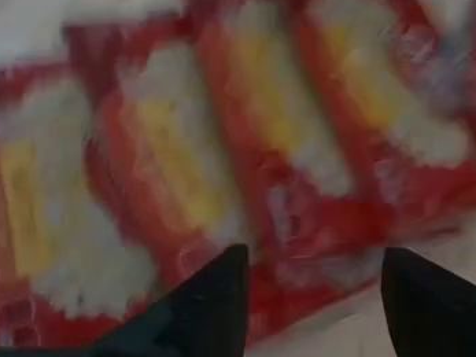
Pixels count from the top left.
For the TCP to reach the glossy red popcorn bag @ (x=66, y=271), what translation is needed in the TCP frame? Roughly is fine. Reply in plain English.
To get to the glossy red popcorn bag @ (x=66, y=271): 4 in to the left, 2 in down and 3 in forward.
